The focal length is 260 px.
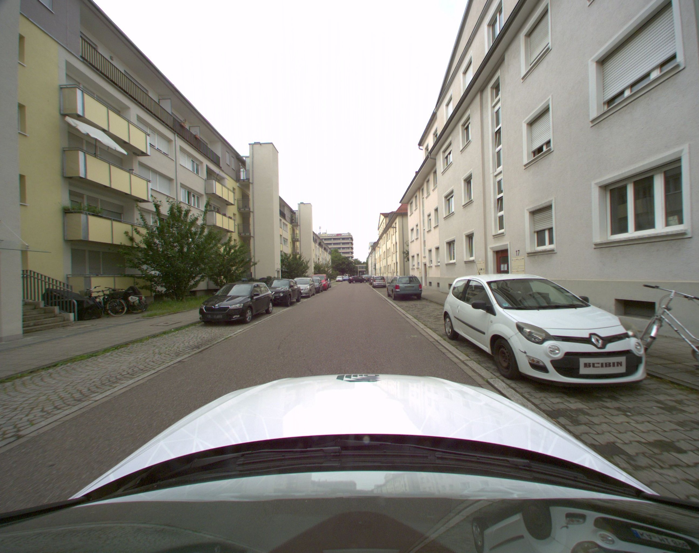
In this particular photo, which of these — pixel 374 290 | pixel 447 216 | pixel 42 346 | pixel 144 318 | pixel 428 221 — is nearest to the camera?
pixel 42 346

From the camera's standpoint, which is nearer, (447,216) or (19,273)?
(19,273)

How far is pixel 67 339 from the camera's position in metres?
6.93

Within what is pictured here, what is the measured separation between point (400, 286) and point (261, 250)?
19021 millimetres

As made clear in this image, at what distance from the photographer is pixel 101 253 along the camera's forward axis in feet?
45.8

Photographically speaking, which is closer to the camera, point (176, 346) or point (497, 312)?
point (497, 312)

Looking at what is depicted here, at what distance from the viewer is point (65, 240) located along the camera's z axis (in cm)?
1162

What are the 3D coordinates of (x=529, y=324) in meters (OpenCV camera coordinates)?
(2.38, 0.67, 3.54)

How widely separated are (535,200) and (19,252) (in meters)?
15.2

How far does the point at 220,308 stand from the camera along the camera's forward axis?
339 inches

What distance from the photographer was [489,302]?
513 centimetres

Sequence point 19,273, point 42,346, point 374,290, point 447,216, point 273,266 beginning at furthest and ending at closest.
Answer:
point 273,266 > point 374,290 > point 447,216 > point 19,273 > point 42,346

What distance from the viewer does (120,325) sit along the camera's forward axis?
890 cm

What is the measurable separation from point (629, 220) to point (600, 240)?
2.06 feet

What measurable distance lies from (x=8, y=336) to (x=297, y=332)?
283 inches

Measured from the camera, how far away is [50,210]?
1116 centimetres

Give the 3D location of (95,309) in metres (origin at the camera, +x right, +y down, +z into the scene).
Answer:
(-9.84, 1.30, 9.94)

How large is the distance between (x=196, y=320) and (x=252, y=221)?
2089cm

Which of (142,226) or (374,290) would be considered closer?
(142,226)

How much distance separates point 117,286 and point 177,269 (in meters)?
3.05

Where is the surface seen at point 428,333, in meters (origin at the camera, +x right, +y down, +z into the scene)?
(1.90, 1.49, 6.71)

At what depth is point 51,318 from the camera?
872 centimetres

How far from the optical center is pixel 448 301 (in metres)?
6.10
